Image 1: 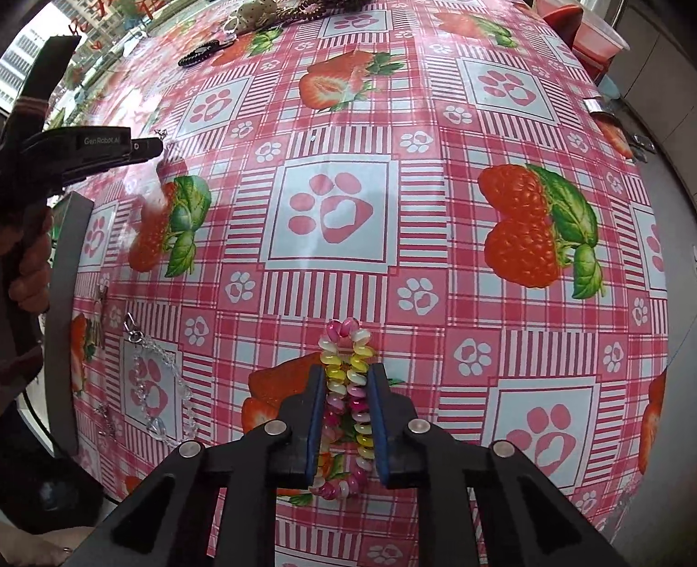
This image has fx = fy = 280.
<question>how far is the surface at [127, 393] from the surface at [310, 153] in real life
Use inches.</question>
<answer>8.8</answer>
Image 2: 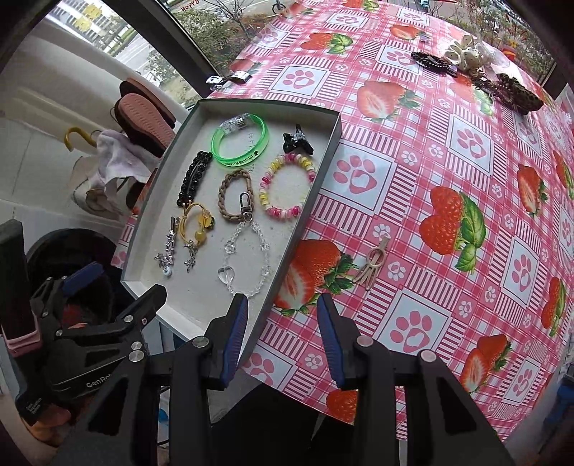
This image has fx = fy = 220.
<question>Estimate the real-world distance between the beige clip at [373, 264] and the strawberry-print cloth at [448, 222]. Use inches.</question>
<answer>4.0</answer>
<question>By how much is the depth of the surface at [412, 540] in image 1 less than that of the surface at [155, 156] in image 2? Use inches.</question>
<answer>15.8</answer>
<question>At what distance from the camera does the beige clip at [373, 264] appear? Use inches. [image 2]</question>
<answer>8.0</answer>
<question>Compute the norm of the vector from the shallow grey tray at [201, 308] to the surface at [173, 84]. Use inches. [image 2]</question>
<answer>108.1</answer>
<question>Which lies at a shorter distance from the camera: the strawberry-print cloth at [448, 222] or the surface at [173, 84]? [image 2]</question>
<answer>strawberry-print cloth at [448, 222]</answer>
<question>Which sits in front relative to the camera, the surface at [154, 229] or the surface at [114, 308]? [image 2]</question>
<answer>surface at [154, 229]</answer>
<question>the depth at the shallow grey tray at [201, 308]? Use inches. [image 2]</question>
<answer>9.9</answer>
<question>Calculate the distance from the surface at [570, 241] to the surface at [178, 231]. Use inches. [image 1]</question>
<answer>10.1</answer>
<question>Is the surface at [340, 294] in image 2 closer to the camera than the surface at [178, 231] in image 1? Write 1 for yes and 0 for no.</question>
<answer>0</answer>
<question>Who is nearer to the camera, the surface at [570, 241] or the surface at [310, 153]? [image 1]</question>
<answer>surface at [570, 241]</answer>
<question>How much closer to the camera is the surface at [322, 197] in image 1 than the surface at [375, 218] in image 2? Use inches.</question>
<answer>2.1</answer>
